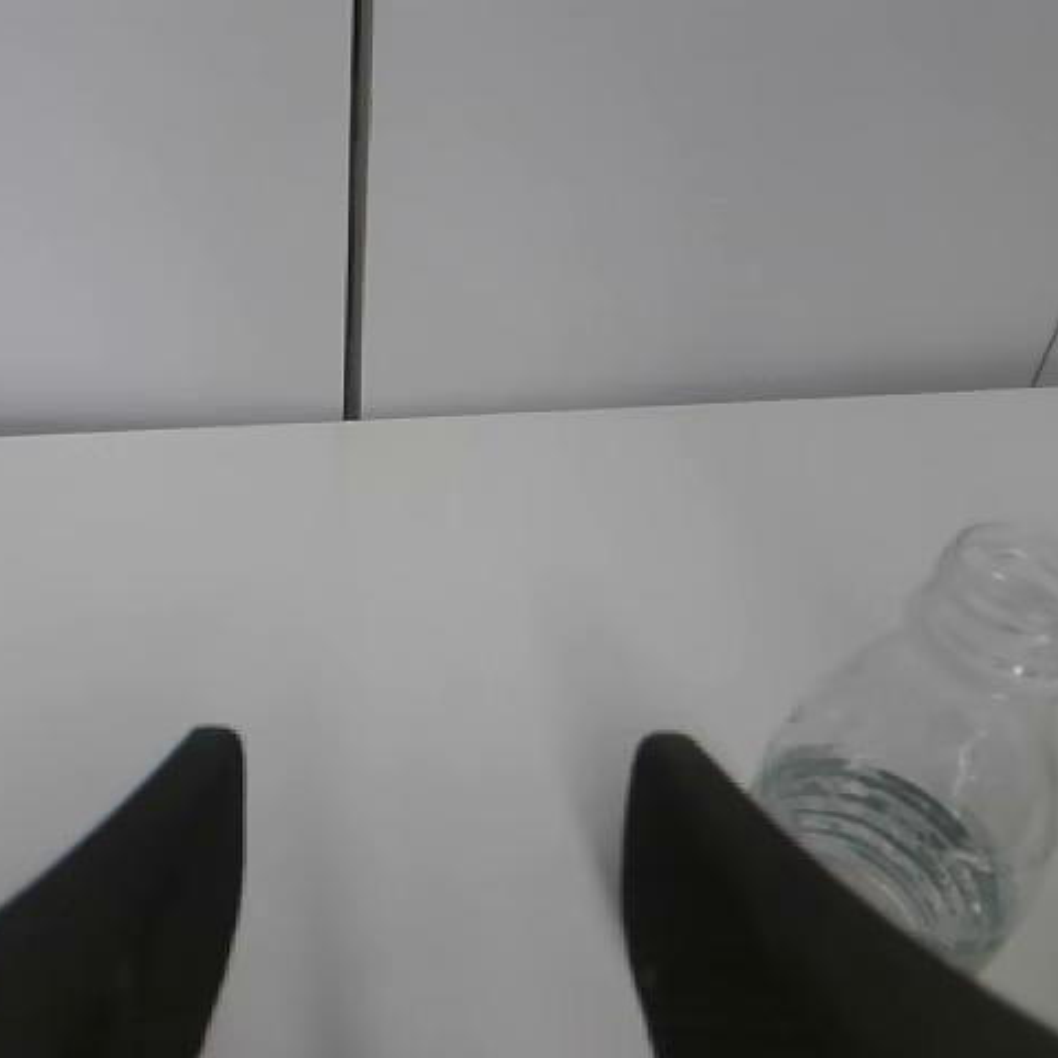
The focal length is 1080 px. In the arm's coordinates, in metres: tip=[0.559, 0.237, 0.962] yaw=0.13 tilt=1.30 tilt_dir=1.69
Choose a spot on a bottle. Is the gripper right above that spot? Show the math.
Bottle: at (946, 772)
Where the gripper would land: below the image
Gap right in the image ≈ 0.101 m
Gap up in the image ≈ 0.060 m
Image right, in the arm's axes = (cos(yaw), sin(yaw)) = (cos(0.13), sin(0.13)) = (0.992, 0.130)
Image up, in the arm's axes = (-sin(yaw), cos(yaw)) = (-0.130, 0.992)
Move = gap right × image right + gap up × image up = 0.101 × (0.992, 0.130) + 0.060 × (-0.130, 0.992) = (0.092, 0.073) m
Goal = tip + move = (0.559, 0.237) + (0.092, 0.073) = (0.651, 0.310) m
Distance to move = √(0.092² + 0.073²) = 0.117 m
Lined up (within 0.02 m)? 0.117 ≥ 0.02, so no
